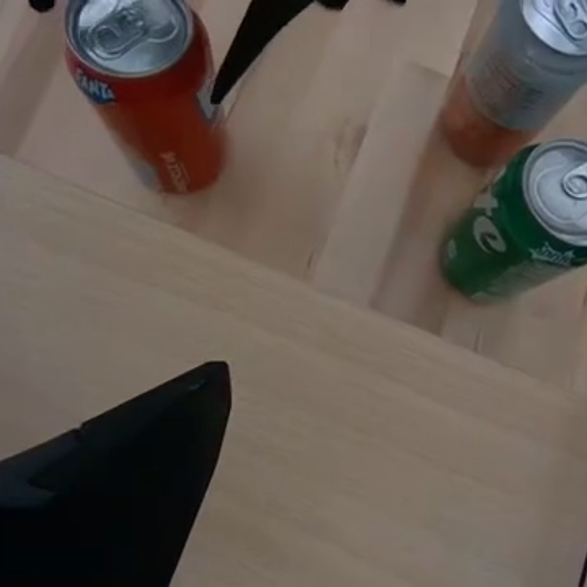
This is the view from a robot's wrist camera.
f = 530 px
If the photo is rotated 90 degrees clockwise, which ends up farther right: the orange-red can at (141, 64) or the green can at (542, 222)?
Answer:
the orange-red can
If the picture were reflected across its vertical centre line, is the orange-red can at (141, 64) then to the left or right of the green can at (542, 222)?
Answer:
right
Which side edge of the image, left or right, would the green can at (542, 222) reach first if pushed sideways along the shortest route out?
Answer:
right
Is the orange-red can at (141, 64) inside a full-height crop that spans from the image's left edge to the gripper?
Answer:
yes
